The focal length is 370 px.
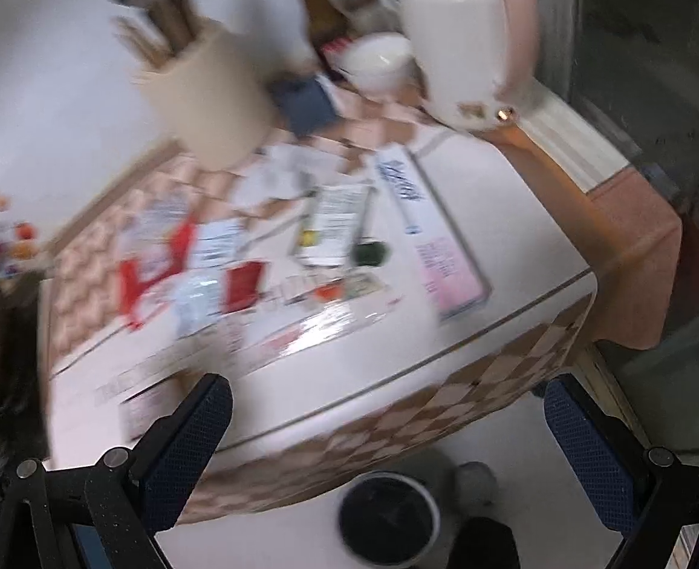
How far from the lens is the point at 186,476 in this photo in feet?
0.285

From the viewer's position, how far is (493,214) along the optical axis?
0.370 metres

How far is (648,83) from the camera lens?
349mm

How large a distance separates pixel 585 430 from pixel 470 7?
0.354 metres

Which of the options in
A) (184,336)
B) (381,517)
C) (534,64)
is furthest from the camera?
(381,517)

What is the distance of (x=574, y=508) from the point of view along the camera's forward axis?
785mm

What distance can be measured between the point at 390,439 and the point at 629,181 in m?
0.431

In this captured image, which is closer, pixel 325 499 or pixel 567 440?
pixel 567 440

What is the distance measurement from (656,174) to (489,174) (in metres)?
0.320

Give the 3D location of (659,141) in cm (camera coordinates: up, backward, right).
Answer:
(21.5, -39.2, 46.5)

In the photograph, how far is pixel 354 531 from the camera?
2.615 feet

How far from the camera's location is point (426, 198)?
37.1 centimetres

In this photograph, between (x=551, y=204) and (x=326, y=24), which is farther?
(x=326, y=24)

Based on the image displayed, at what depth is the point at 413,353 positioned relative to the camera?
1.126ft

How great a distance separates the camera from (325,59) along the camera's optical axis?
0.520 metres

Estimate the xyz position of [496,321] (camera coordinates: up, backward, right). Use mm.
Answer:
(-35, -328, 136)

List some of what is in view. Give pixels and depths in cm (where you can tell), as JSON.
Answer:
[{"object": "white bowl", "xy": [379, 61], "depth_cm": 46.8}, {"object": "clear plastic wrapper", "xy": [331, 321]}, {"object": "cream utensil holder", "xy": [207, 100], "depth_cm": 44.5}, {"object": "dark bottle", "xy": [321, 9], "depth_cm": 45.5}]

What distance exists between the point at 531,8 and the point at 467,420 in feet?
1.772
